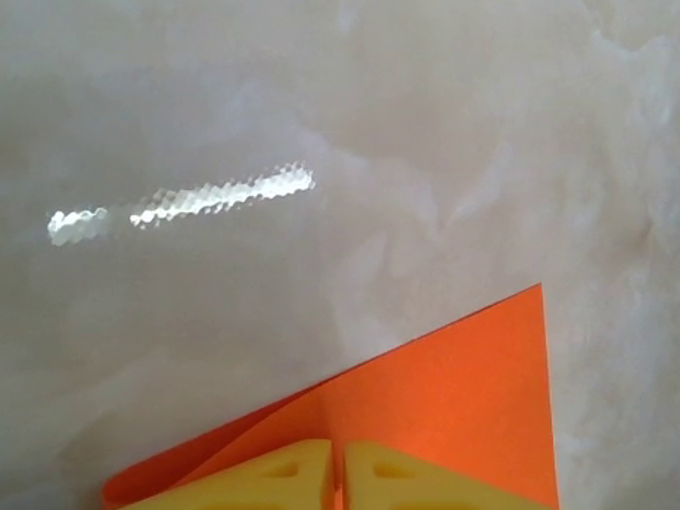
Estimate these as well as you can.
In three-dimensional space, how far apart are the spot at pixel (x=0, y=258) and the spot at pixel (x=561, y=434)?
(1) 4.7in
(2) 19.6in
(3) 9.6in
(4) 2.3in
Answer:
(1) 4.7in
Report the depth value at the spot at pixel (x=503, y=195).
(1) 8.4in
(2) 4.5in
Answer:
(2) 4.5in
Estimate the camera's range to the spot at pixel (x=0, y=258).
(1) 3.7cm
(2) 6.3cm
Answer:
(2) 6.3cm
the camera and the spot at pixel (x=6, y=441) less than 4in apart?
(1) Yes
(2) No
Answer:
(1) Yes
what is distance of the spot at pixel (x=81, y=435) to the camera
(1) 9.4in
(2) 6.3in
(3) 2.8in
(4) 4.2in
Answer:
(3) 2.8in
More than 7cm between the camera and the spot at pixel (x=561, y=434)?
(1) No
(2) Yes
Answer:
(2) Yes
